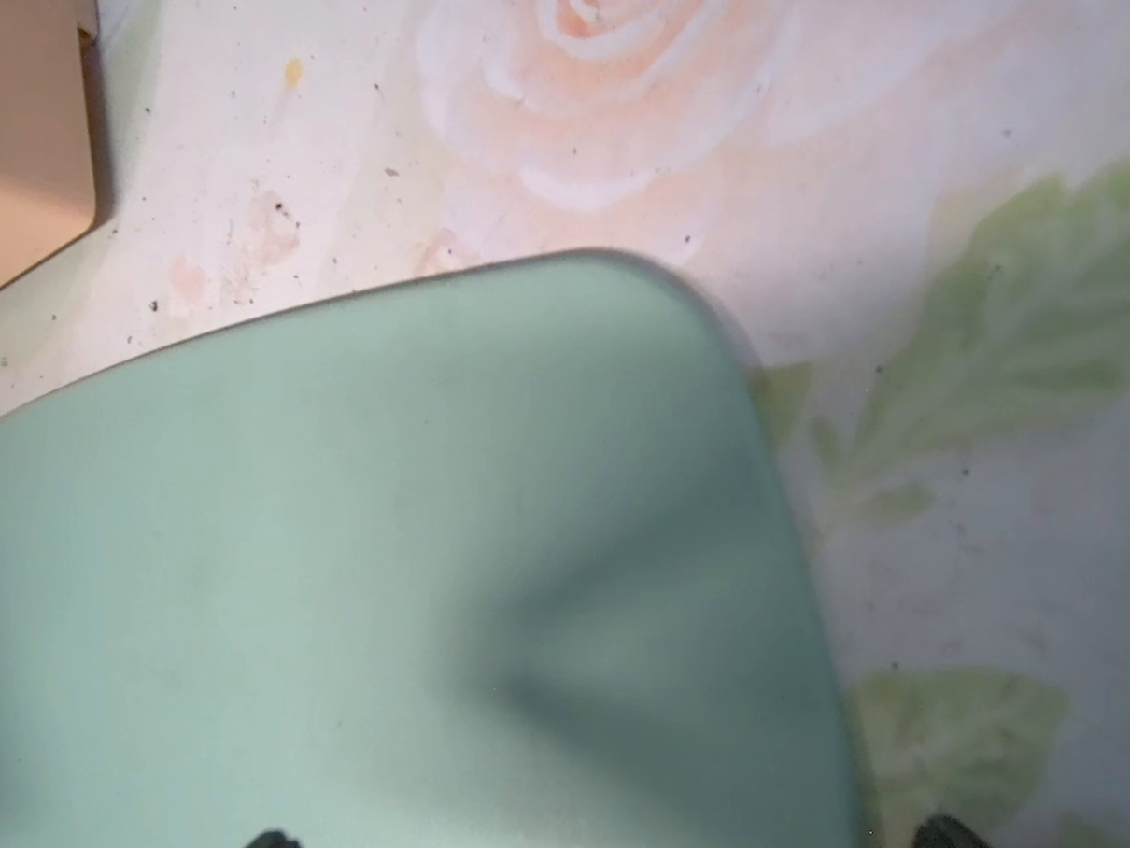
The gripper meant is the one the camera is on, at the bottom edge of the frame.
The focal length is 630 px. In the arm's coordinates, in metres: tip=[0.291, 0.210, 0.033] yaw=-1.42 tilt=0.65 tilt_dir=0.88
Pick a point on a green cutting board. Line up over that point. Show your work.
Green cutting board: at (372, 581)
Where the gripper would land: (637, 776)
Error right in the picture ≈ -0.062 m
Error up in the picture ≈ 0.029 m
Picture right, in the arm's axes = (cos(yaw), sin(yaw)) = (cos(-1.42), sin(-1.42)) = (0.150, -0.989)
Picture up, in the arm's axes = (-sin(yaw), cos(yaw)) = (0.989, 0.150)
Move = error right × picture right + error up × picture up = -0.062 × (0.150, -0.989) + 0.029 × (0.989, 0.150) = (0.019, 0.066) m
Goal = tip + move = (0.291, 0.210) + (0.019, 0.066) = (0.310, 0.276) m
Distance to move = √(0.019² + 0.066²) = 0.069 m
Lined up before the move (within 0.02 m)? 0.069 ≥ 0.02, so no
